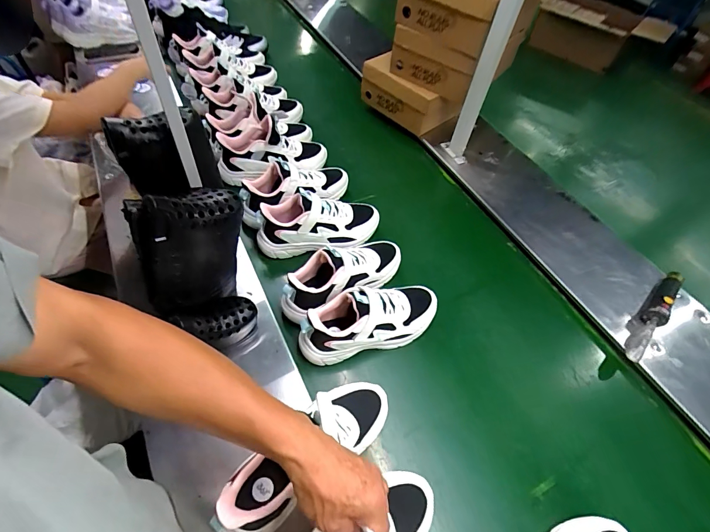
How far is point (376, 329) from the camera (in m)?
0.59
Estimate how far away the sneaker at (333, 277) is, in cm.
68.0
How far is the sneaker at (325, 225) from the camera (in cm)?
75.7
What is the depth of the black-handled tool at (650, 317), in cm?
70.4
